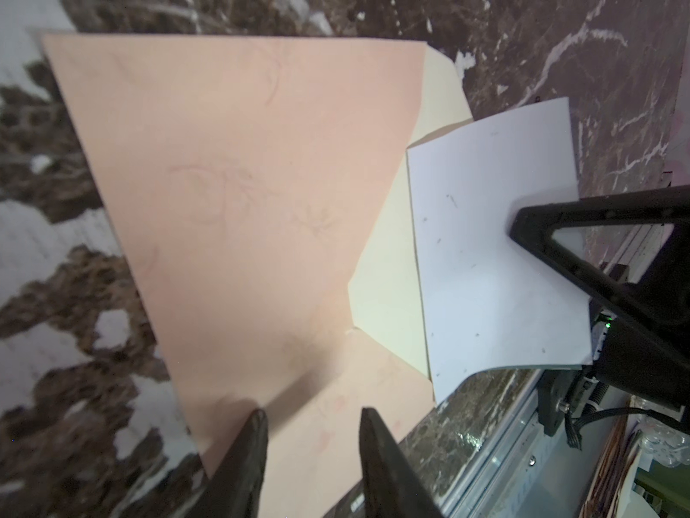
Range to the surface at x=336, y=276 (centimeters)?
Roughly 10.3 cm.
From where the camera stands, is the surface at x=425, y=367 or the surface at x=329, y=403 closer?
The surface at x=329, y=403.
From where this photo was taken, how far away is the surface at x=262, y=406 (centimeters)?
Roughly 9.4 cm.
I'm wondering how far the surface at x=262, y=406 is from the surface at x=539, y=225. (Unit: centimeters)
Roughly 14.2 cm.
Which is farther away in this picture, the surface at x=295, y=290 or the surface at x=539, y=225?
The surface at x=539, y=225.
